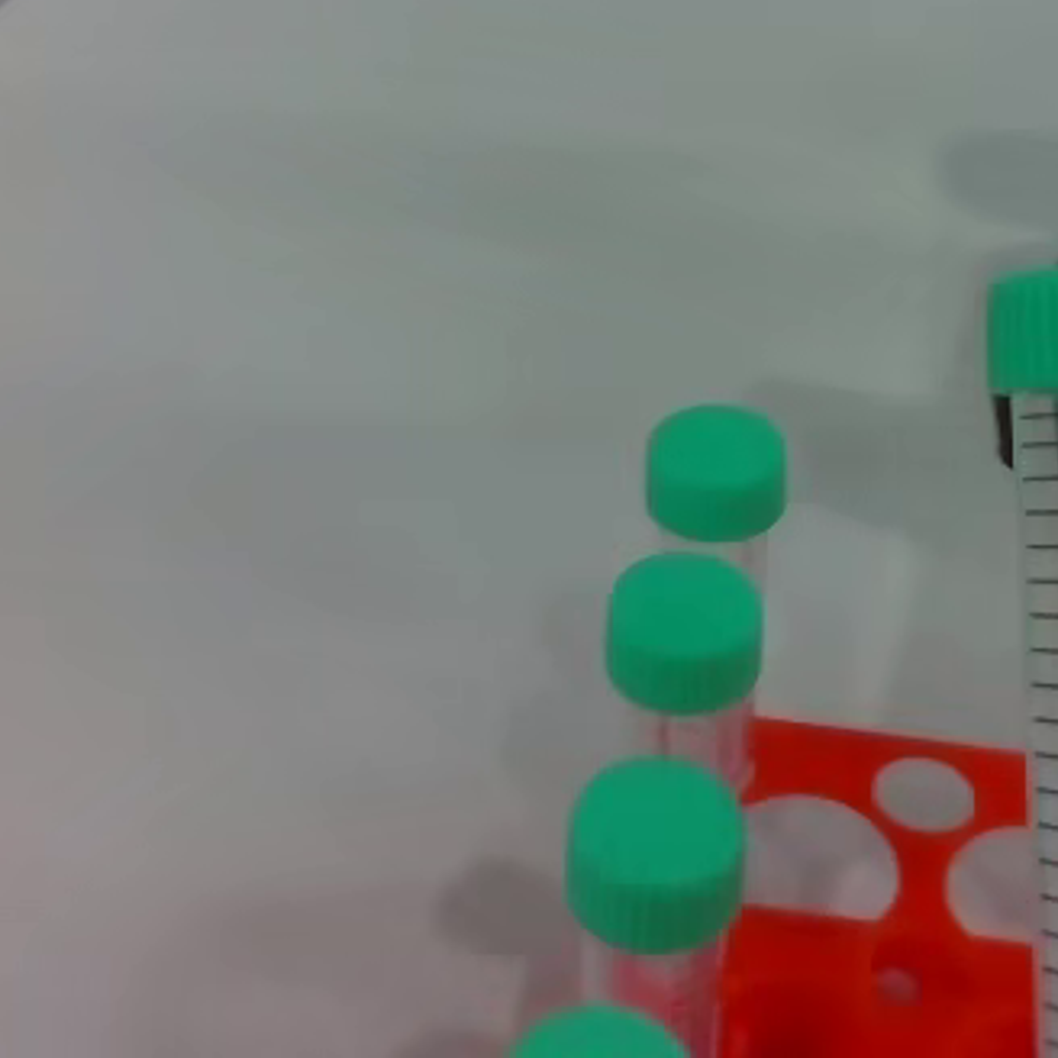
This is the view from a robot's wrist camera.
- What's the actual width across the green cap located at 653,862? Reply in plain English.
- The real width of the green cap located at 653,862 is roughly 2 cm.
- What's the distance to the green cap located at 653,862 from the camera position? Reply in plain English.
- The estimated depth of the green cap located at 653,862 from the camera is 22 cm.
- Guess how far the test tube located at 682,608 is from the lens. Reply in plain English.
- The test tube located at 682,608 has a depth from the camera of 25 cm.
